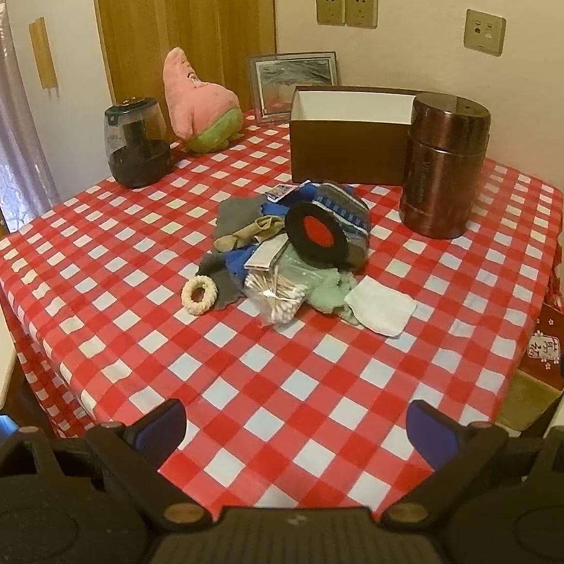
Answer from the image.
> Suppose you trimmed away the left half of the picture. Would most of the white cloth at pixel column 379, row 307 remain?
yes
> Would taping a card over the left half of the image leave the white cloth at pixel column 379, row 307 mostly uncovered?
yes
> Would it be wrong to say the tall brown canister is in the right half of the picture?
no
